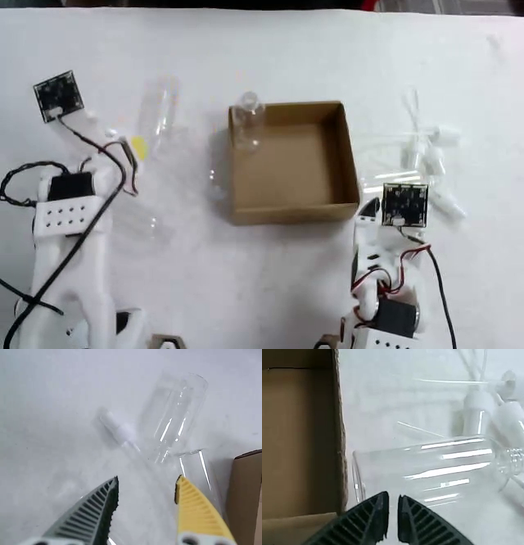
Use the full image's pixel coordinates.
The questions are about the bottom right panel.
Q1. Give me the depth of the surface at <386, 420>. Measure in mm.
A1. 232 millimeters.

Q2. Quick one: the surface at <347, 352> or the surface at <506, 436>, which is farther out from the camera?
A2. The surface at <347, 352>.

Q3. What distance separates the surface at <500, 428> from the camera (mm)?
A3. 233 millimeters.

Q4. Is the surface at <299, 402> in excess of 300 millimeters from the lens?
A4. No.

